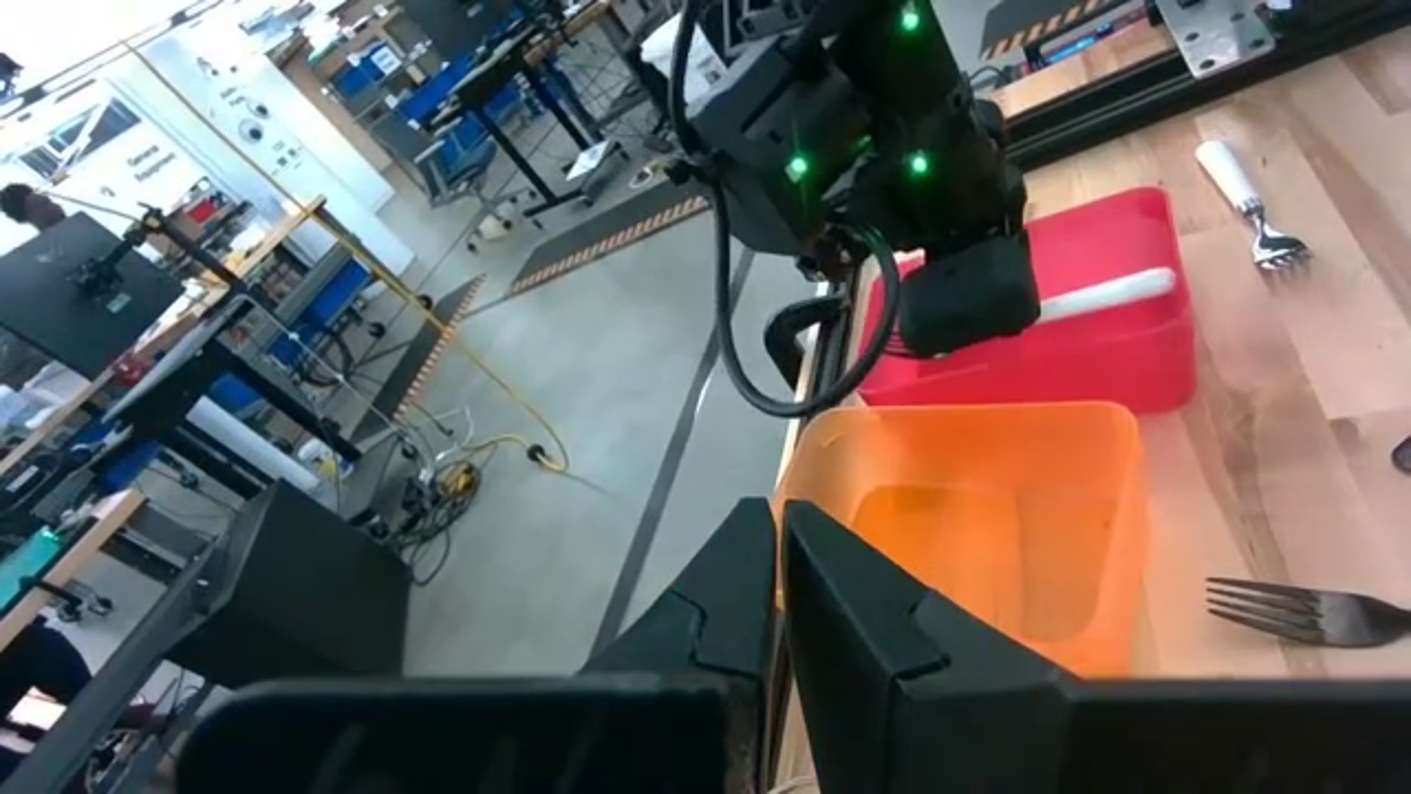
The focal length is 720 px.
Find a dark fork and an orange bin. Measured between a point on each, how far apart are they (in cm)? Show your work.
Dark fork: at (1330, 618), depth ≈ 28.2 cm
Orange bin: at (993, 492), depth ≈ 41.3 cm
Gap across the image ≈ 9.1 cm
Depth gap = 41.3 − 28.2 = 13.1 cm
Straight-line distance = √(gap across the image² + depth gap²) = √(9.1² + 13.1²) = 16.0 cm
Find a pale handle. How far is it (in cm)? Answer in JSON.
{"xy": [1218, 157], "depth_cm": 47.9}
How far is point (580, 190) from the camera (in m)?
4.510
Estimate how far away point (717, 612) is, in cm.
6.9
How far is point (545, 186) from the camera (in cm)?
449.7
